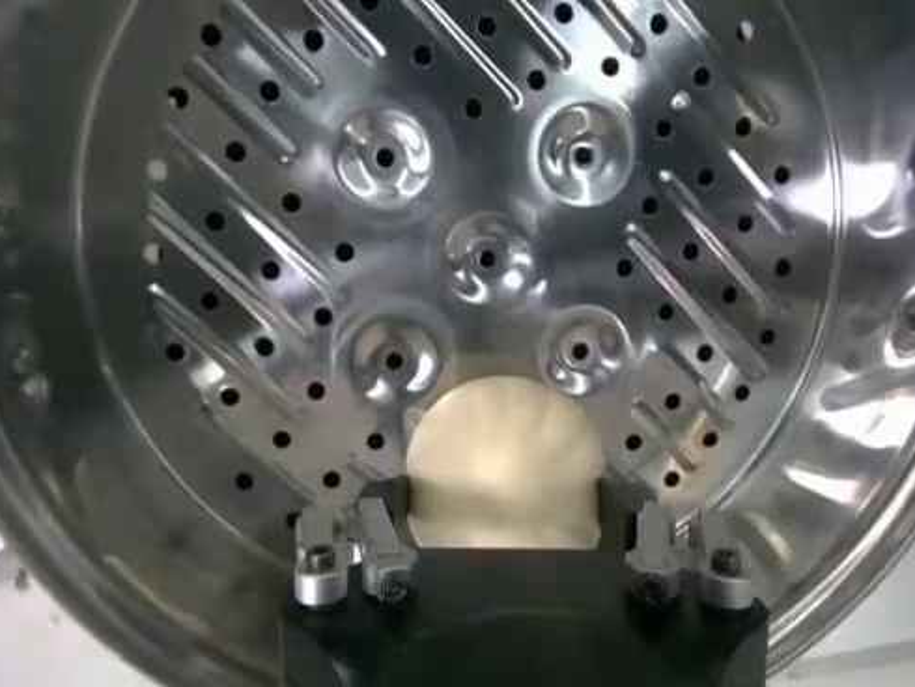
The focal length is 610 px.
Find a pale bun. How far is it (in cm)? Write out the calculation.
Location: (501, 467)
Edges: (408, 462), (604, 462)
Span in pixels = 604 − 408 = 196 px
Actual span ≈ 7.5 cm
Distance = focal length × actual span / span in pixels = 610 × 7.5 / 196 = 23.3 cm
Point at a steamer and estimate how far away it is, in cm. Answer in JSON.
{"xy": [241, 280], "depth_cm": 21.6}
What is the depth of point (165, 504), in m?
0.205
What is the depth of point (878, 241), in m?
0.222
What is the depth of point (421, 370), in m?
0.230
